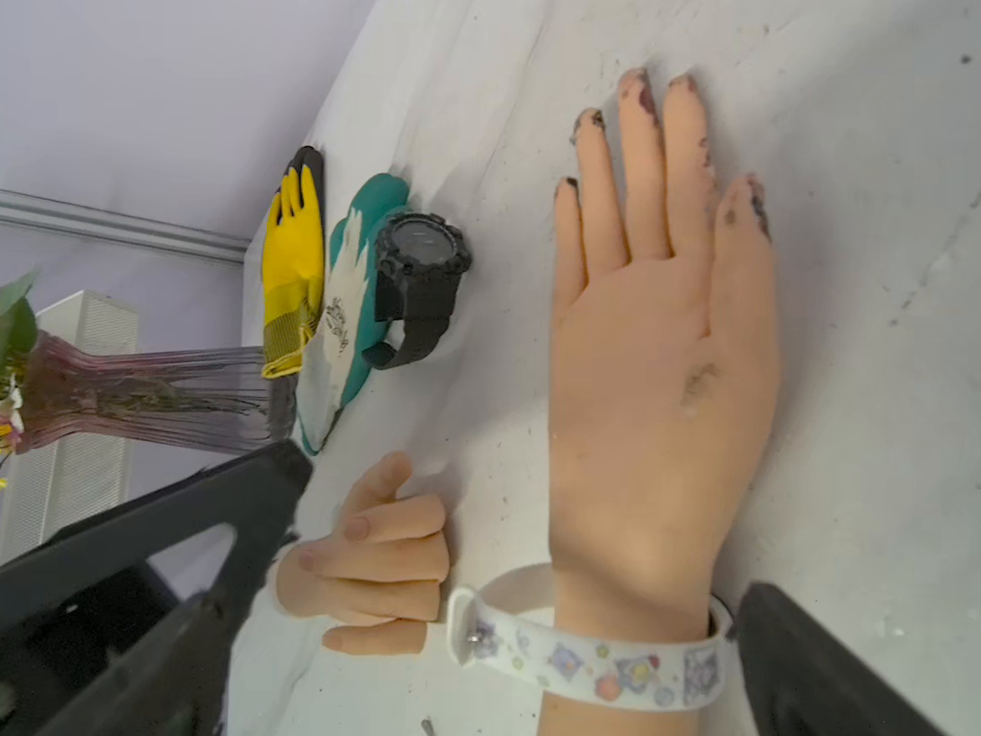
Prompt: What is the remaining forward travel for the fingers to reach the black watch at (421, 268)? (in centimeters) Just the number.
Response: 21.5

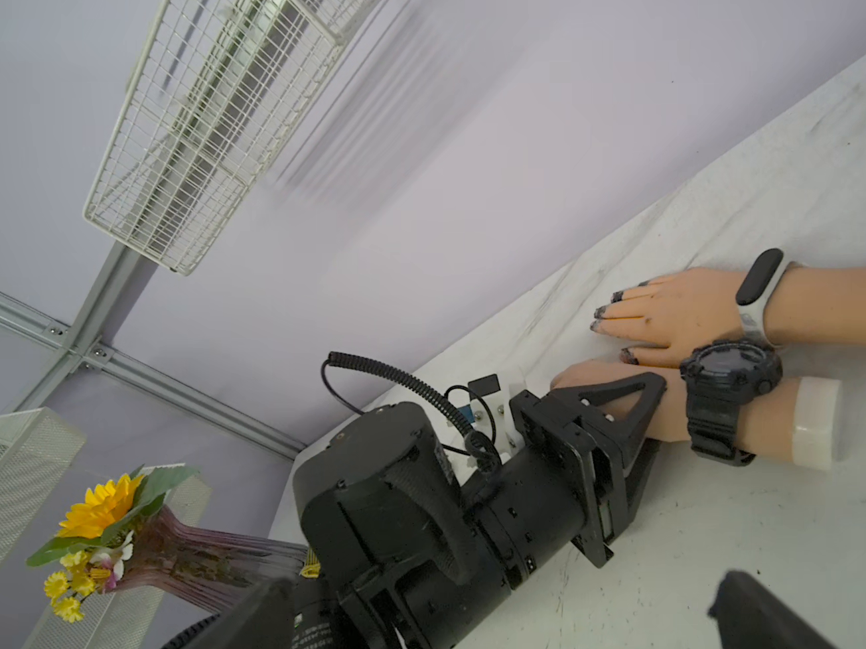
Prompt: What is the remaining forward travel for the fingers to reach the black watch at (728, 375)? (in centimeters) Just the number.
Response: 15.9

